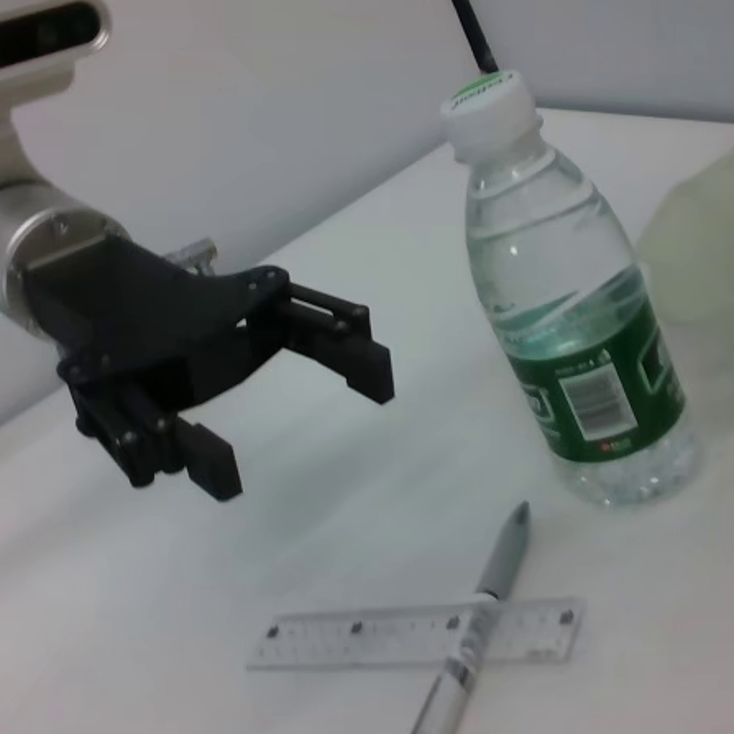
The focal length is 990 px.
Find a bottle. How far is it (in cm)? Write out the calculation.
Position in the image: (583, 353)
Opposite edges: (478, 80), (645, 499)
Size in pixels = sqrt((645 - 478)^2 + (499 - 80)^2) = 451 px
Real size: about 17.7 cm
Distance from the camera = focal length * real size / size in pixels = 990 * 17.7 / 451 = 38.9 cm
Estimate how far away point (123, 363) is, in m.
0.306
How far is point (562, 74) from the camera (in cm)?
82.7
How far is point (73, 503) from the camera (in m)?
0.636
